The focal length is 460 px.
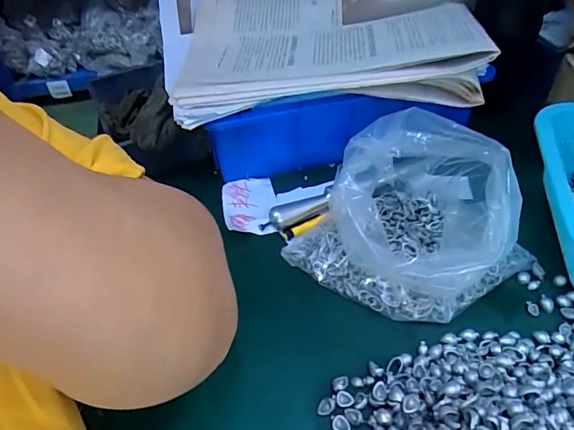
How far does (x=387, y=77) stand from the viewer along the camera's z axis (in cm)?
38.7

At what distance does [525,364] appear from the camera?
1.044 ft

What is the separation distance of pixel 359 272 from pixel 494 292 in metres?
0.111

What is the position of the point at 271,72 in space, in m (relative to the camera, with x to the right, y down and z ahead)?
(-0.014, -0.131, 0.420)

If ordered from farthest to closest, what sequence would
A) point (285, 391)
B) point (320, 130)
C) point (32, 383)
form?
1. point (320, 130)
2. point (285, 391)
3. point (32, 383)

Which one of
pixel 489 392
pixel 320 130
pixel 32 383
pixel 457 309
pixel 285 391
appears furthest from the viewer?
pixel 320 130

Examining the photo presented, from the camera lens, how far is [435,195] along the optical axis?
16.11 inches

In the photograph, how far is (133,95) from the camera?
1.630 ft

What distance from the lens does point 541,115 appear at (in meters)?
0.403

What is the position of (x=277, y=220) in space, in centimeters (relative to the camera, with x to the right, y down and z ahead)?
(-0.9, 0.5, 42.0)

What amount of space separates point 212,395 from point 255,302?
83 millimetres

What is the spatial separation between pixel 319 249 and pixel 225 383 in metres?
0.132

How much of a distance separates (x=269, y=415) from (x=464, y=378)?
0.133m

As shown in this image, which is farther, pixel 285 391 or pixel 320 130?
pixel 320 130

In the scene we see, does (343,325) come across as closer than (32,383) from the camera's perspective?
No

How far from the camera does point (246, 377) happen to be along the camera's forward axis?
32.9cm

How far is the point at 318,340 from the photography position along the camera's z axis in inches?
13.70

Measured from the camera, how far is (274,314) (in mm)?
365

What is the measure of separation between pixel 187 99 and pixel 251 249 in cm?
15.0

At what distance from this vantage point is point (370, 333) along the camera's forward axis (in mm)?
348

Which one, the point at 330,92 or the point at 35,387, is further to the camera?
the point at 330,92

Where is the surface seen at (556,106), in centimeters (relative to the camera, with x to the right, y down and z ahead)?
(24.0, -9.6, 40.7)

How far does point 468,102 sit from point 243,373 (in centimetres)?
29.5
